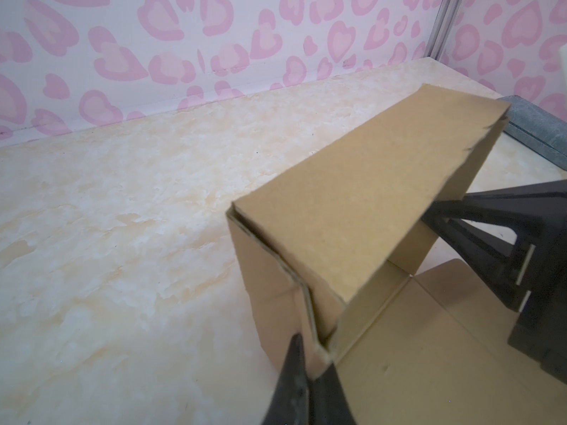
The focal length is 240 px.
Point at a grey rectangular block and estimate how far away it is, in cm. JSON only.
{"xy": [553, 135], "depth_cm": 37.2}
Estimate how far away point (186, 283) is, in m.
0.247
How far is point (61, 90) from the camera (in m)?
0.383
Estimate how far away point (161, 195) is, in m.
0.318
